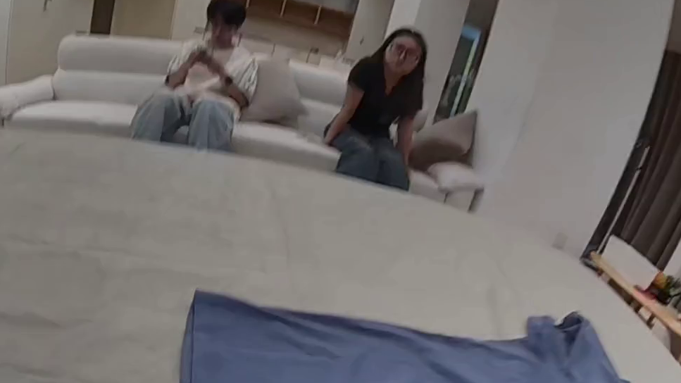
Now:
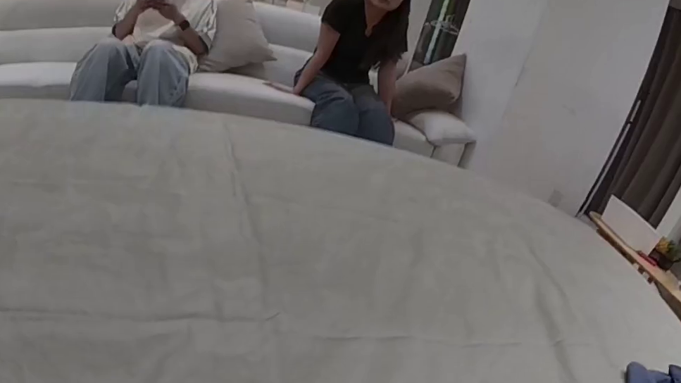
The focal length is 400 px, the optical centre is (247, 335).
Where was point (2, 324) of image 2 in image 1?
[138, 262]
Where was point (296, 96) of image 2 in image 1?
[325, 146]
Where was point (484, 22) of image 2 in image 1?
[492, 79]
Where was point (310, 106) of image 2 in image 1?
[337, 156]
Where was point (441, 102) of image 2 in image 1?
[453, 154]
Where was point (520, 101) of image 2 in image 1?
[523, 151]
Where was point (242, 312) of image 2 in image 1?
[275, 271]
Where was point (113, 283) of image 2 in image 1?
[200, 251]
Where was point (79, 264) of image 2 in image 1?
[179, 240]
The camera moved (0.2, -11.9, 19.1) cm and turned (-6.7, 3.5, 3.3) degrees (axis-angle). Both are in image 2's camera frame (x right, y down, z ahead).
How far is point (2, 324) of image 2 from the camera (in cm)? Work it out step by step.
Match in image 1: (138, 262)
Lens distortion: too large to triangulate
Estimated depth ≈ 22.8 cm
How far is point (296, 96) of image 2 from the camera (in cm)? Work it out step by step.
Match in image 1: (325, 146)
Lens distortion: too large to triangulate
Estimated depth ≈ 149.5 cm
